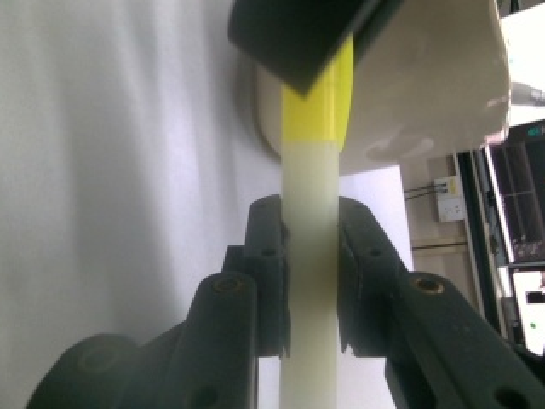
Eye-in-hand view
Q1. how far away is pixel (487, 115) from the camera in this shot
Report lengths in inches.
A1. about 5.9 inches

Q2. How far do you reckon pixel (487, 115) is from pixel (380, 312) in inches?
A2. about 4.6 inches

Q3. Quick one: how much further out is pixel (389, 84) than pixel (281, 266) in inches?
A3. about 2.8 inches

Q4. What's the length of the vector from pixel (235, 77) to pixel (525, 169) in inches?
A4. about 73.2 inches

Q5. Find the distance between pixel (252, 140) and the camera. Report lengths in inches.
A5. about 7.3 inches

